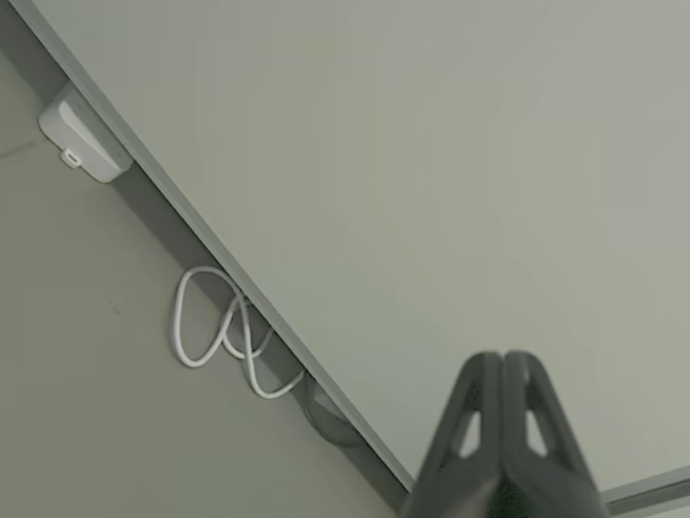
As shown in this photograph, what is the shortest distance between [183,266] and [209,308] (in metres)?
0.058

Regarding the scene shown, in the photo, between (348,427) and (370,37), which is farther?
(348,427)

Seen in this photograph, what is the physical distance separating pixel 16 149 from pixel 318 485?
51.4 cm

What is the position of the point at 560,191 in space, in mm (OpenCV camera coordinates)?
(228, -75, 671)

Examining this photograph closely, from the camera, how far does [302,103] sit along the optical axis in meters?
0.714

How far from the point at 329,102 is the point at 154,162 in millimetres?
214

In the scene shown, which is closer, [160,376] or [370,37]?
[370,37]

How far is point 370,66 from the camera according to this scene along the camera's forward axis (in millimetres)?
675

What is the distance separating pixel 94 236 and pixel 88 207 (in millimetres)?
34

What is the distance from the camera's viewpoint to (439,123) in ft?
2.227

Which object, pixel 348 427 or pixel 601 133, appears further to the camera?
pixel 348 427

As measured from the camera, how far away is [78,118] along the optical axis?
0.798 metres

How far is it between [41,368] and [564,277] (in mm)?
525

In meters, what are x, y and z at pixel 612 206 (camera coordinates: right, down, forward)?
(0.283, -0.061, 0.660)

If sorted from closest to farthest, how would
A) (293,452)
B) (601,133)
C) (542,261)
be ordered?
1. (601,133)
2. (542,261)
3. (293,452)

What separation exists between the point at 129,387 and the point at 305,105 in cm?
34.1

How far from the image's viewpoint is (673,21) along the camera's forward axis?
569 mm

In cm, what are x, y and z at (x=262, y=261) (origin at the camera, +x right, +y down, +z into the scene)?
(-9.0, 0.4, 81.5)

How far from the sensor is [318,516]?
0.857m

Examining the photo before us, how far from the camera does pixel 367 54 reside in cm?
67.1

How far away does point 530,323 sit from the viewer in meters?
0.753

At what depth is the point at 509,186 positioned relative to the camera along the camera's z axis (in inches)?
27.00

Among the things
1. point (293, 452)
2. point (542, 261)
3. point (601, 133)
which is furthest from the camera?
point (293, 452)
